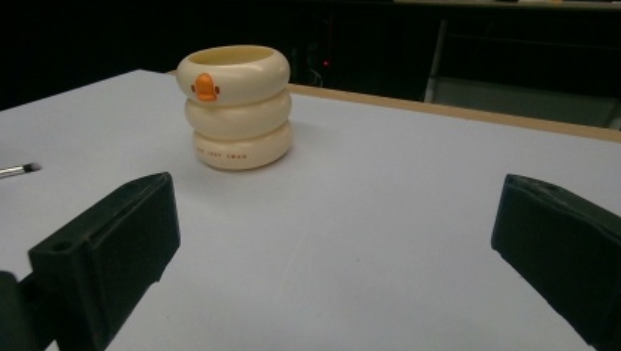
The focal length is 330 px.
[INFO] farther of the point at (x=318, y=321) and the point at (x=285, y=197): the point at (x=285, y=197)
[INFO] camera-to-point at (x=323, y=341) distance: 16.8 cm
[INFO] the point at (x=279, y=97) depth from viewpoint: 29.5 cm
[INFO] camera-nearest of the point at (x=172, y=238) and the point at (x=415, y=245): the point at (x=172, y=238)
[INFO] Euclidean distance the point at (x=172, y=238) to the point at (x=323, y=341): 11.7 cm
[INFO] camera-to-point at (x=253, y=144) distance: 29.3 cm
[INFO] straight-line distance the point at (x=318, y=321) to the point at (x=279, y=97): 19.4 cm
